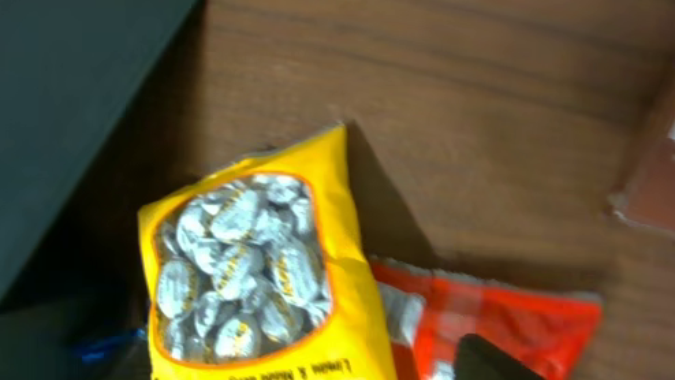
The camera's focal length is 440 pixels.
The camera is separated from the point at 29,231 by 17.8 centimeters.
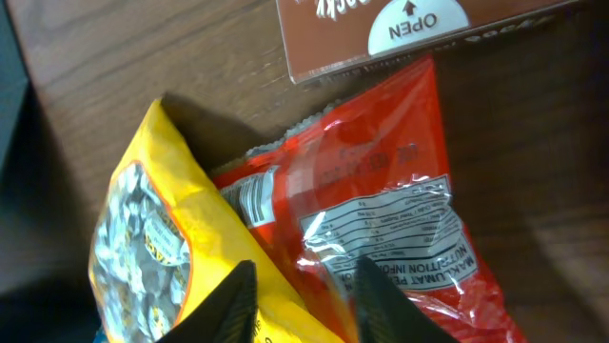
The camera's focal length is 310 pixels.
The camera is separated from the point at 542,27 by 8.8 centimeters.
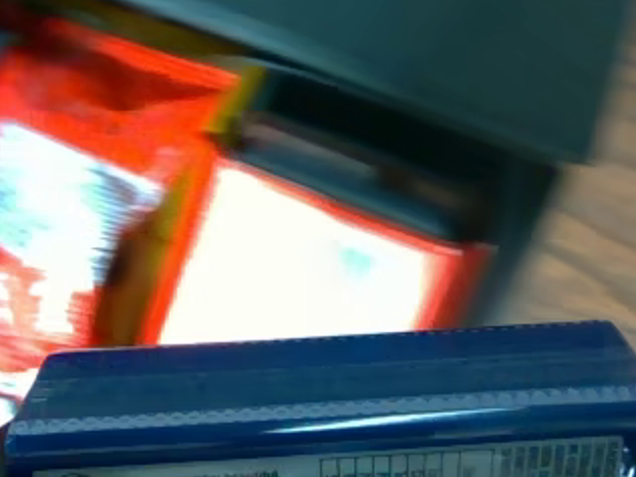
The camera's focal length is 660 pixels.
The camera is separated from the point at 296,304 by 16.3 centimeters.
